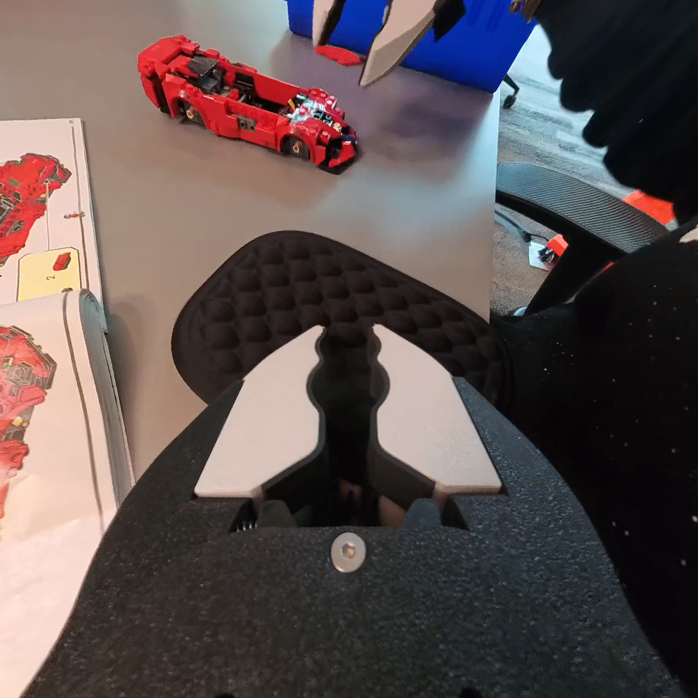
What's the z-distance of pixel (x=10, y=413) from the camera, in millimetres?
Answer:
The camera is 119 mm from pixel (x=10, y=413).
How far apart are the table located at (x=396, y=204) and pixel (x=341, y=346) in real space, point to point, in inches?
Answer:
Straight line: 6.1 in.
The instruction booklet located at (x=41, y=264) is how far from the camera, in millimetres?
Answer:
I'd estimate 166 mm.
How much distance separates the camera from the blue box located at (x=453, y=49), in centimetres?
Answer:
Around 34.0 cm.
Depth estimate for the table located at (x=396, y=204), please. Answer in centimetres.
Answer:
It's 24.4 cm away.
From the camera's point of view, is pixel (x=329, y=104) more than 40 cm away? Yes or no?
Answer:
no
